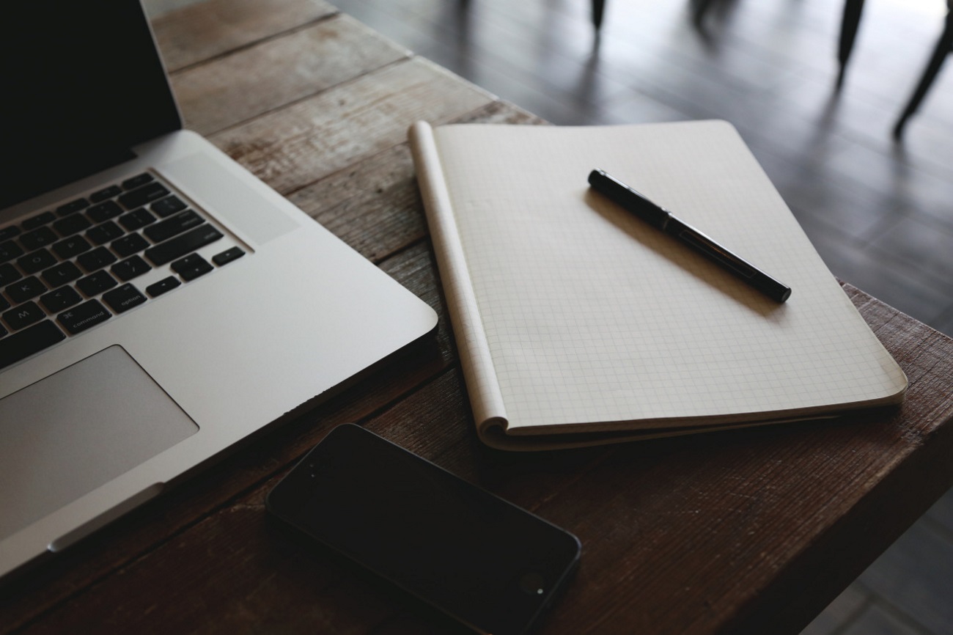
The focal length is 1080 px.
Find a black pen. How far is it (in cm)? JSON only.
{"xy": [686, 235], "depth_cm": 55.9}
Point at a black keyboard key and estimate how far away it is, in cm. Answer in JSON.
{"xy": [183, 244], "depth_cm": 54.3}
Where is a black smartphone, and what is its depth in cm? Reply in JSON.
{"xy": [427, 529], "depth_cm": 44.4}
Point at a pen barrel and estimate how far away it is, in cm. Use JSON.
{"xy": [728, 260], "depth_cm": 54.3}
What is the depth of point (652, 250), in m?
0.558
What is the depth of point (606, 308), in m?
0.521
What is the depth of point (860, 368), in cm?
49.8
